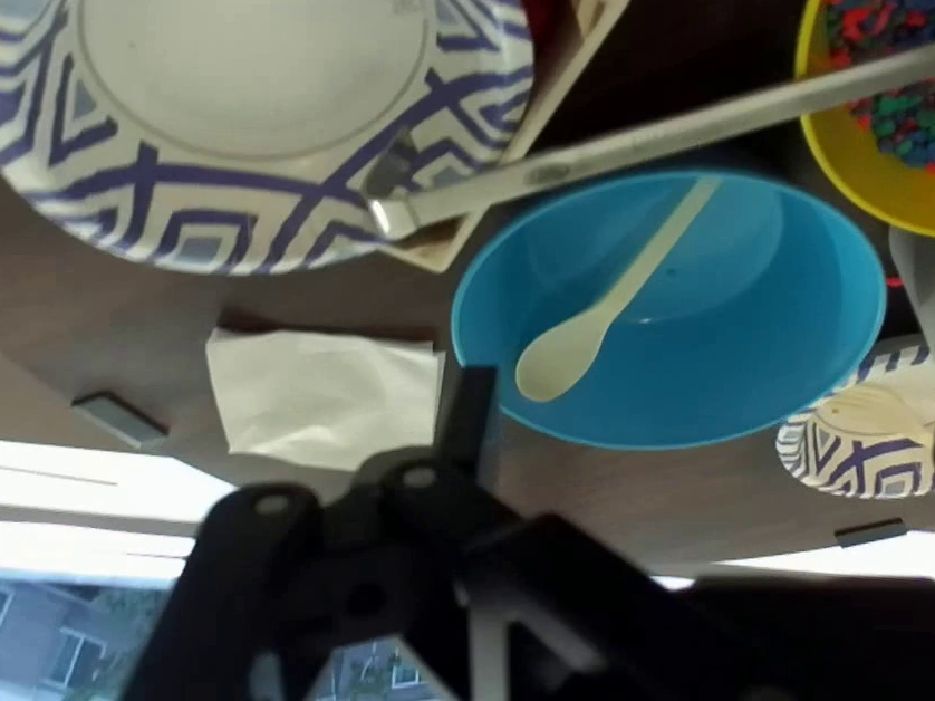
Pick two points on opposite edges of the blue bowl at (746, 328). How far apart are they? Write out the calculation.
True size ≈ 17.1 cm
Opposite edges: (454, 343), (883, 278)
Size in the image = √((883 − 454)² + (343 − 278)²) = 434 px
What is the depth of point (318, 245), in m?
0.287
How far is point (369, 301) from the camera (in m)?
0.417
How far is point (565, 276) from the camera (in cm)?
39.1
